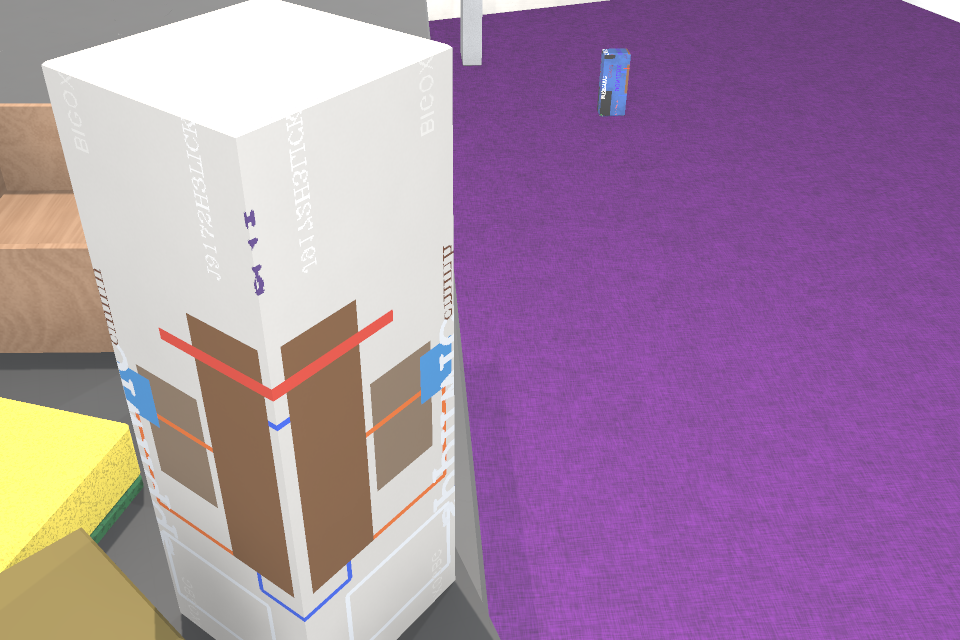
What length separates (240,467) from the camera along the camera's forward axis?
25.3 centimetres

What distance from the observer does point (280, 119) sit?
0.197 meters

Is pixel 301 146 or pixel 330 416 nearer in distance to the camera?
pixel 301 146

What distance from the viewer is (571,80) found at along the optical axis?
330.9 centimetres

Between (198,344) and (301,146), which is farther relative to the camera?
(198,344)

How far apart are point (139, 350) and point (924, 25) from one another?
4233 millimetres

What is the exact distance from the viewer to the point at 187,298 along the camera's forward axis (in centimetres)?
23.0

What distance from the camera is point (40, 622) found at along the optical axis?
26.0 centimetres

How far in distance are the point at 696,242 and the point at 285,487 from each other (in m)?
2.241

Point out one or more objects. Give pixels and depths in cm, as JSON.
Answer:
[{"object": "box", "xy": [279, 306], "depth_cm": 21.7}]

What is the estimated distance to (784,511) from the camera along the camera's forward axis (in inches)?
64.40

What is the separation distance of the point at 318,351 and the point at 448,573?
13.5cm

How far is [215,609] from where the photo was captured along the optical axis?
310 millimetres

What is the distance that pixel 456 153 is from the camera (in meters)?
2.809

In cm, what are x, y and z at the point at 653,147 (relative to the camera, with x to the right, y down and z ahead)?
(51.7, -51.4, 285.9)

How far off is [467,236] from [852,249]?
953 mm

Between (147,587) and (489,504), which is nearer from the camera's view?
(147,587)

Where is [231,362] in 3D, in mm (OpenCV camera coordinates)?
(-60, 10, 231)
